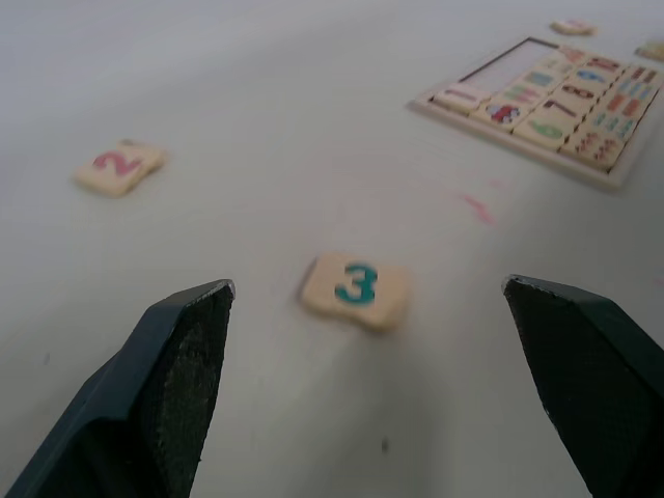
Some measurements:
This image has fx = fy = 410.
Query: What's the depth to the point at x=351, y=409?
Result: Around 0.120 m.
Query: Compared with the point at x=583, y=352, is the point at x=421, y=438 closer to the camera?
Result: No.
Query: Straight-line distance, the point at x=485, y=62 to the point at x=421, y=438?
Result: Around 0.297 m.
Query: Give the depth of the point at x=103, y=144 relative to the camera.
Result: Around 0.205 m.
